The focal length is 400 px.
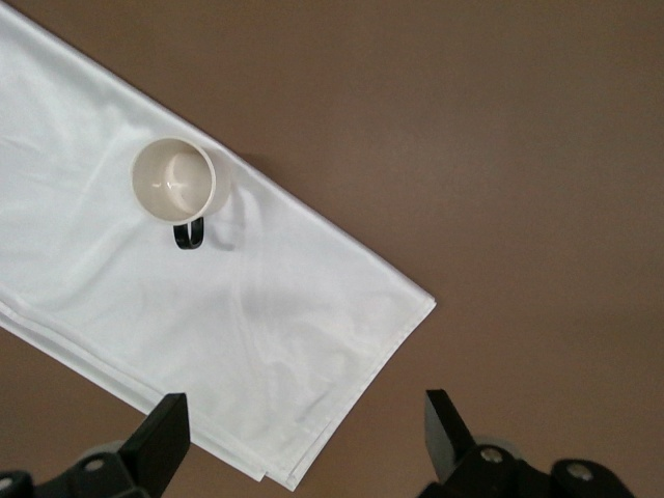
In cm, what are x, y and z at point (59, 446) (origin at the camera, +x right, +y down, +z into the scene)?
(-38.2, 27.2, 55.3)

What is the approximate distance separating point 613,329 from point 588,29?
38.9cm

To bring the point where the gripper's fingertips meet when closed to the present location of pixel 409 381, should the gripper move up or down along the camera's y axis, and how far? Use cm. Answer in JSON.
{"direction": "down", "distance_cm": 11.9}

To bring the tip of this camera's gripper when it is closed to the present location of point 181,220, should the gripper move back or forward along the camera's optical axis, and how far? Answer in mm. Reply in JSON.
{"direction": "forward", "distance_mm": 309}

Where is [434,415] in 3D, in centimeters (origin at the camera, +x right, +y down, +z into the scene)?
(3.3, 5.5, 13.3)

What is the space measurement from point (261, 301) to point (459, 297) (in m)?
0.261

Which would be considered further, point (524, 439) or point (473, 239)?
point (524, 439)

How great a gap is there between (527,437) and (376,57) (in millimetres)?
551

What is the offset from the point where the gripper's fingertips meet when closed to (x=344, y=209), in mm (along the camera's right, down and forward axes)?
(24, -113, 355)

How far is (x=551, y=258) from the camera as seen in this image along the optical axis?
52.7cm

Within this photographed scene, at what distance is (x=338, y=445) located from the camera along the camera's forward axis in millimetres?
560

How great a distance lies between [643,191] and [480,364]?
0.309 meters

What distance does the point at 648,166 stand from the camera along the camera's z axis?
1.681 feet

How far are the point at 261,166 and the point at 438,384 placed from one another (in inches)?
14.78

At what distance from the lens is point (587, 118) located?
0.505 metres

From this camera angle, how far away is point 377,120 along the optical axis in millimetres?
506

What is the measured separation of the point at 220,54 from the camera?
495 millimetres

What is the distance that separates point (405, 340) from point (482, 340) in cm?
10.6

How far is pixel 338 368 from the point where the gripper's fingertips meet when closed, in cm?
39.1

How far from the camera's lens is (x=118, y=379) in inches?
21.21

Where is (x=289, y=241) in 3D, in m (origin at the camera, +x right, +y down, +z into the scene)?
(-0.057, -0.012, 0.520)

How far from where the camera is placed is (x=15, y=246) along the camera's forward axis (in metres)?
0.520

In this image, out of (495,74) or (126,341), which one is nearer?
(495,74)

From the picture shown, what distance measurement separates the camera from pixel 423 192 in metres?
0.517
